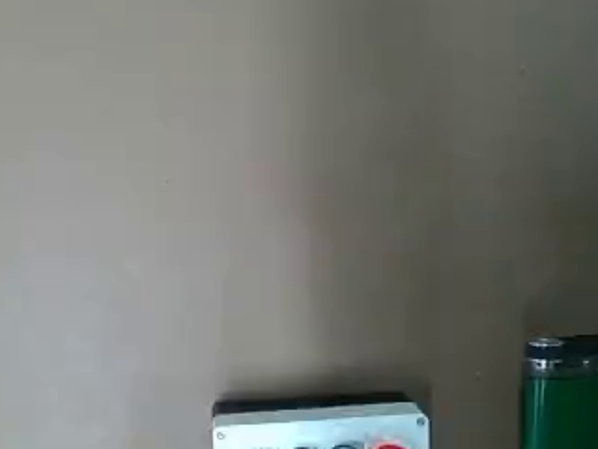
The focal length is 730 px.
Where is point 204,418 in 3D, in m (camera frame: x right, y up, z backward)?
(-0.083, -0.170, -0.622)

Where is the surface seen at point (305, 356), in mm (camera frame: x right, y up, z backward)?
(5, -115, -630)

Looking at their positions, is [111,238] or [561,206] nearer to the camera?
[111,238]

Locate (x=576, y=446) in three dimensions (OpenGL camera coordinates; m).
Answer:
(0.218, -0.177, -0.597)

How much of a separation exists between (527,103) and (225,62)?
253 mm

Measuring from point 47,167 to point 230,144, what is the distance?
0.156 meters

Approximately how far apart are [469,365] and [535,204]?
0.147 metres

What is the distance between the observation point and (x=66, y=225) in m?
0.600

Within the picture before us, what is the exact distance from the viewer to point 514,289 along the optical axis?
0.650m

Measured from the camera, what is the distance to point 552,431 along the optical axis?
59.4cm

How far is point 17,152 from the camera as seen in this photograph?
1.946 ft

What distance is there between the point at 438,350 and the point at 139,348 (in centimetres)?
25.9

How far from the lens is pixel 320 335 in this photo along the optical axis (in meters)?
0.631

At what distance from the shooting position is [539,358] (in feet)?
1.953

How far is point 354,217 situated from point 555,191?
0.170 m

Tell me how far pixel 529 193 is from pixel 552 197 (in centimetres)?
1.9

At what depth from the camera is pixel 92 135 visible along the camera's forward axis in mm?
600

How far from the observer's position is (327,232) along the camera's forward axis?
0.628m

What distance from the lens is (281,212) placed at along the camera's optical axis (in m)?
0.623

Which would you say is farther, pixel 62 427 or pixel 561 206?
pixel 561 206
